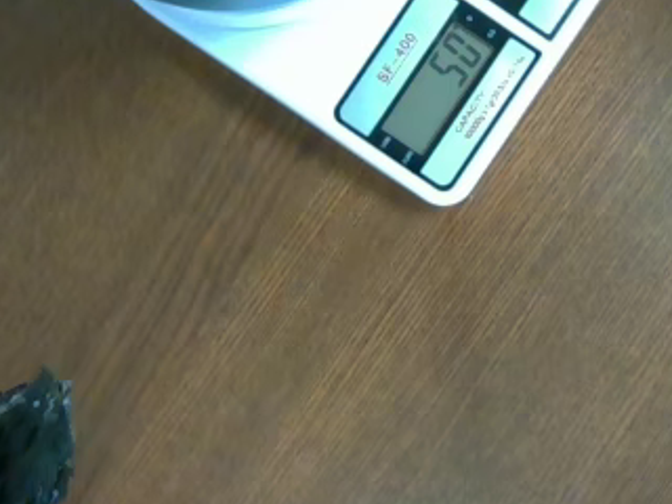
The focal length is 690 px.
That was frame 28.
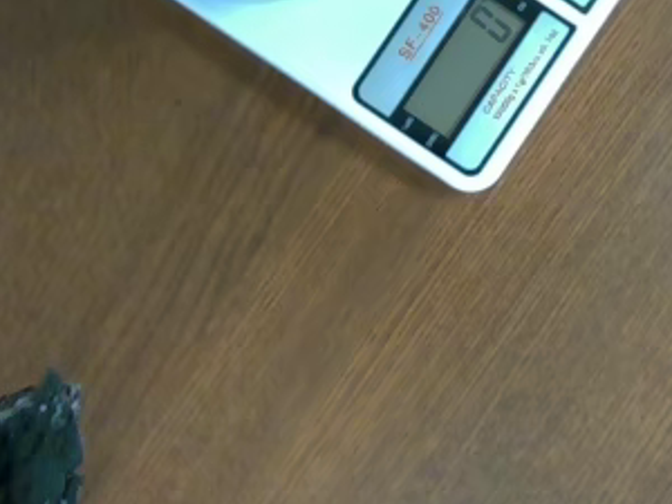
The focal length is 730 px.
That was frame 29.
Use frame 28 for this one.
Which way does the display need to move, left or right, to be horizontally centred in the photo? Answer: left
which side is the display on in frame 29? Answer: right
